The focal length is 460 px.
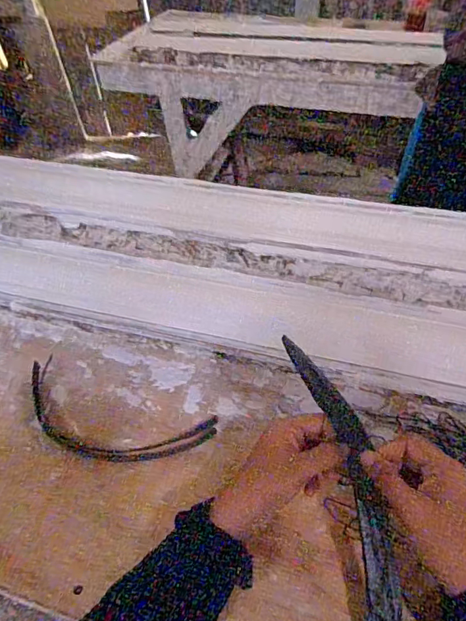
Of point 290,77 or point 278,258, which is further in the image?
point 290,77

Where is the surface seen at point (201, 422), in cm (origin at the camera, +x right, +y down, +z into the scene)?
(-3.5, 12.4, 50.3)

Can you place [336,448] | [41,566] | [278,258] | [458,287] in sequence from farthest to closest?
1. [278,258]
2. [458,287]
3. [41,566]
4. [336,448]

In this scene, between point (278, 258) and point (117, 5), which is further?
point (117, 5)

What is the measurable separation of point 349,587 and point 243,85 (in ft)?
4.64

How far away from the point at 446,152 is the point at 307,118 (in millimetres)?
522

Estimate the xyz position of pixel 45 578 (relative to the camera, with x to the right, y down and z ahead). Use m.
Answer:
(-0.171, 0.245, 0.417)

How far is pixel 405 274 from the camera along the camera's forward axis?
1.973ft

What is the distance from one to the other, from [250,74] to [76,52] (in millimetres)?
1565

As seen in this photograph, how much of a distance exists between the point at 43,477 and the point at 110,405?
0.325ft

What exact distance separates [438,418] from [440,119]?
83.3 cm

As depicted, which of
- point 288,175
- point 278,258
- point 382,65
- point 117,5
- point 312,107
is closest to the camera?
point 278,258

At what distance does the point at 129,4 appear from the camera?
2437 mm

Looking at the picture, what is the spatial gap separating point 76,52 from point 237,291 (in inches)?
97.33

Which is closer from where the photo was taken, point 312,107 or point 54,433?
point 54,433

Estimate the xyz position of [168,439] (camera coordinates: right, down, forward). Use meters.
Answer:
(-0.070, 0.140, 0.492)

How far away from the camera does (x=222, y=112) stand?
150.3 cm

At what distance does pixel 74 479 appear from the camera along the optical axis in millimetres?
474

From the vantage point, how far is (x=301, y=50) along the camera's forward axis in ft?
4.33

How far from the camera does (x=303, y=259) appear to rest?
0.64 meters

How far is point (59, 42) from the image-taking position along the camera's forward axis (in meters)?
2.49

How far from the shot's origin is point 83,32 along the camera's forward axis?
2488mm

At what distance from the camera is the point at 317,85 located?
1351mm
